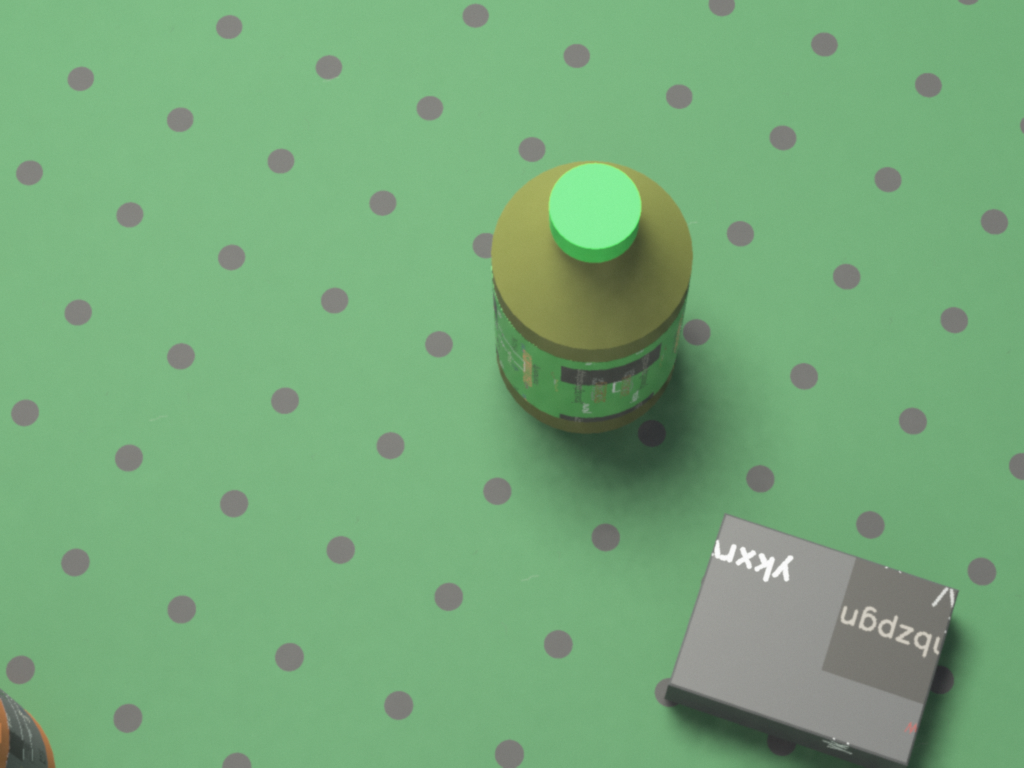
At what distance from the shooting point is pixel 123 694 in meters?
0.87

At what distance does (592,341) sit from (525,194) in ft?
0.19

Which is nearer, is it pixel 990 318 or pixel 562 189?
pixel 562 189

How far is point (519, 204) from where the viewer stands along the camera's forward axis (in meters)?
0.81

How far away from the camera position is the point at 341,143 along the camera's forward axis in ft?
3.08

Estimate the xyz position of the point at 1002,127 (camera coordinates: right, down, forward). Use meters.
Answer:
(0.195, -0.102, 0.937)

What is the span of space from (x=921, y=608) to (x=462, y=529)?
17.3 cm

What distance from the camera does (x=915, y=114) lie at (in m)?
0.94

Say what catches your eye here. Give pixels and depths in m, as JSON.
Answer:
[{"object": "box", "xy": [812, 645], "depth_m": 0.844}]

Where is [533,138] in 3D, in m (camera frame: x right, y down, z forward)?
(0.009, -0.098, 0.938)

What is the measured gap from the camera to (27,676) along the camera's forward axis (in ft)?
2.87

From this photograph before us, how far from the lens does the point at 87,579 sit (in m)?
0.88

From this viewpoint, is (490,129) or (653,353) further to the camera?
(490,129)

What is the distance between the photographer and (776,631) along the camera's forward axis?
84.6 cm

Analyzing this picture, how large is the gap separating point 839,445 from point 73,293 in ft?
0.99

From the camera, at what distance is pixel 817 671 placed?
841 millimetres

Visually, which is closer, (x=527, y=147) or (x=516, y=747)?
(x=516, y=747)

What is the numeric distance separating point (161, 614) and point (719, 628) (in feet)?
0.68
